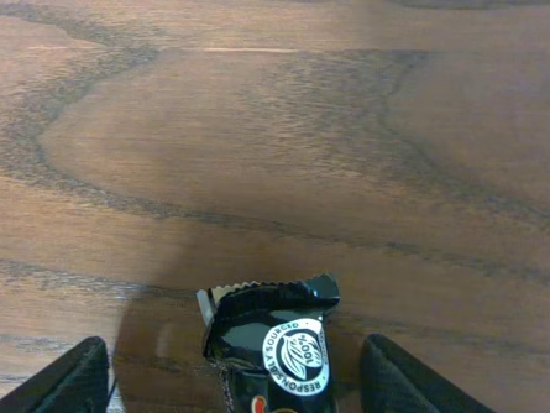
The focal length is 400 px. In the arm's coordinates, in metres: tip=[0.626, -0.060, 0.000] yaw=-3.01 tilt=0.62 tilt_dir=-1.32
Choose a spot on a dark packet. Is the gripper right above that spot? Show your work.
Dark packet: pixel (265, 344)
Going straight down, the gripper lands at: (229, 368)
Error right in the picture: about 0.009 m
Error up in the picture: about 0.007 m
Picture right, in the arm's axes = (cos(yaw), sin(yaw)) = (cos(-3.01), sin(-3.01)) = (-0.991, -0.131)
Picture up, in the arm's axes = (-sin(yaw), cos(yaw)) = (0.131, -0.991)
Move = error right * picture right + error up * picture up = 0.009 * (-0.991, -0.131) + 0.007 * (0.131, -0.991) = (-0.008, -0.008) m
New position = tip + move = (0.626, -0.060) + (-0.008, -0.008) = (0.618, -0.068) m
Distance to move = sqrt((-0.008)^2 + (-0.008)^2) = 0.011 m
Lined up (within 0.02 m)? 0.011 < 0.02, so yes
